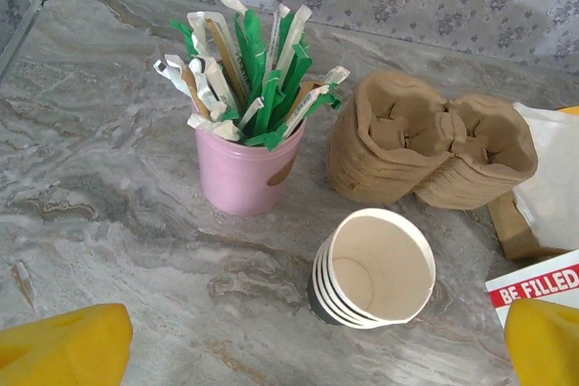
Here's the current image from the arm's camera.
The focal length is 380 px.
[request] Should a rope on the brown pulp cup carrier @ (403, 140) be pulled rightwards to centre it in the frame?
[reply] no
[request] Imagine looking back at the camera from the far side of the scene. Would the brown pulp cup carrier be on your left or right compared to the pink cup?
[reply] left
